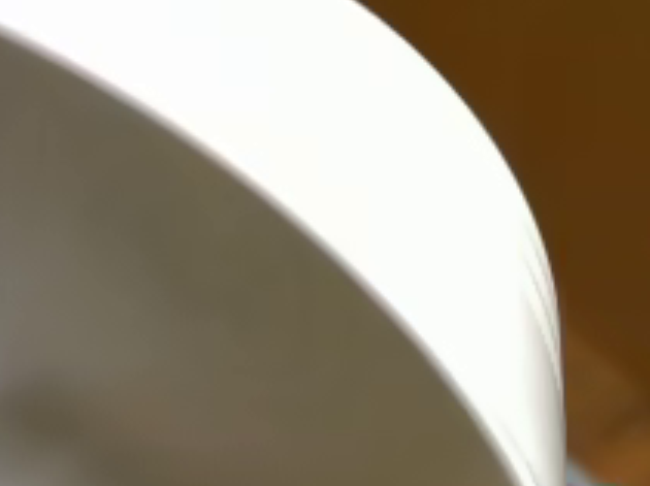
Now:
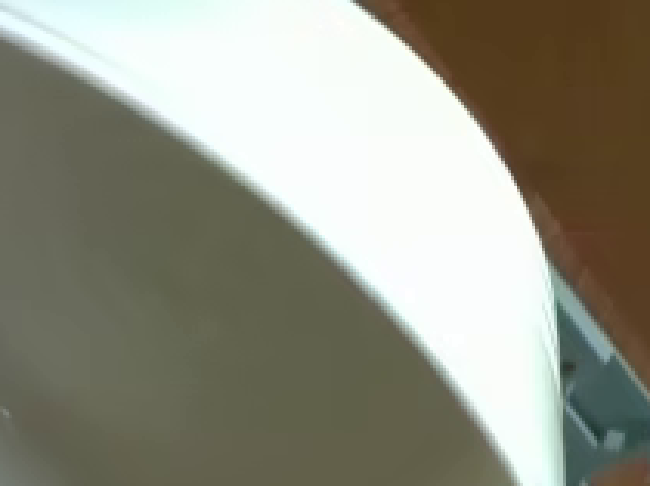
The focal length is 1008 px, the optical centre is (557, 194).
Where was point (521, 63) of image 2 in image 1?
[634, 309]
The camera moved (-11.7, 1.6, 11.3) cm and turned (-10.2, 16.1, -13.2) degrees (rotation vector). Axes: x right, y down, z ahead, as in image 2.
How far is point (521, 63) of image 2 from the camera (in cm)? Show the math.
In image 1: (634, 309)
Lens distortion: small
Corrected for the turn = (634, 309) rotated by (10.2, -16.1, 13.2) degrees = (342, 111)
Parallax in x = 342 − 521 = -179 px
Pixels from centre = 342 − 557 = -215 px
Depth = (focal length × move right − pixels from centre × move ahead) / parallax = (1008 × (-11.7) − (-215) × 11.3) / (-179) = (-11793.6 − (-2429.5)) / (-179) = -9364.1 / (-179) = 52.3 cm
